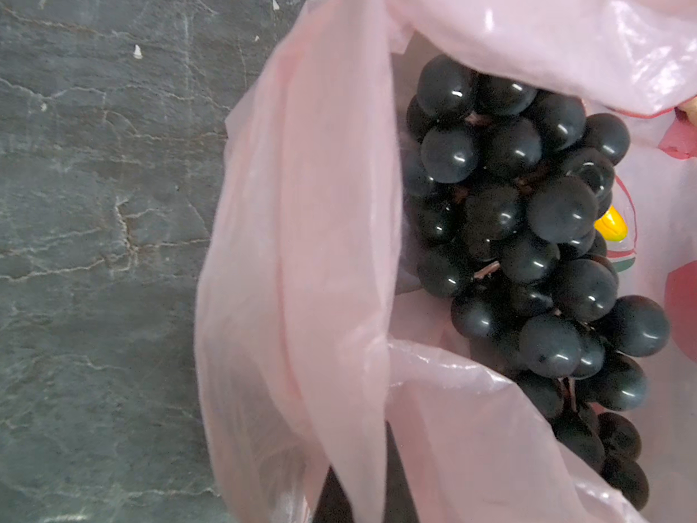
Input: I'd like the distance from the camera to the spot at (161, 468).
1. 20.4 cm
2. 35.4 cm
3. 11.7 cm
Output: 3
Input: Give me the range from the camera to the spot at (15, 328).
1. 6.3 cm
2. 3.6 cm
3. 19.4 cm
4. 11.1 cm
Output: 4
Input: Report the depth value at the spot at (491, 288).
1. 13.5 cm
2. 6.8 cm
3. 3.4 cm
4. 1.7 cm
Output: 1
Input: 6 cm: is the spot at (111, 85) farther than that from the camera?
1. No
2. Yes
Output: 2
